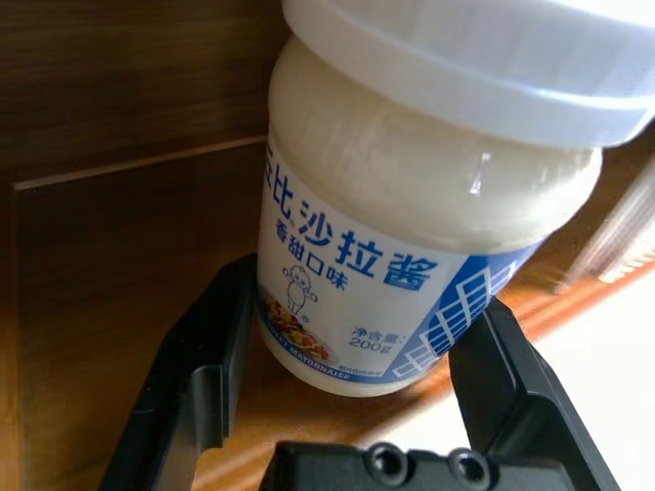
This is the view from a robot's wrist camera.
Give an estimate of the distance between the spot at pixel (x=1, y=391) and the spot at pixel (x=295, y=135). Use cm. Format: JSON
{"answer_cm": 10.2}
Kindly provide the distance between the bottle at pixel (x=408, y=224) and the spot at pixel (x=443, y=150). Use cm. Format: JSON
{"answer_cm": 1.1}
From this vantage point, how far off is the bottle at pixel (x=408, y=224) in cm? Format: JSON
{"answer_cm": 5.8}
How far does the spot at pixel (x=461, y=293) sit from the spot at pixel (x=488, y=365) in cm? Format: JSON
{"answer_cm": 2.3}
Tell me the distance from the viewpoint to the spot at pixel (x=488, y=365). Use cm. Format: JSON
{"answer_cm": 8.1}
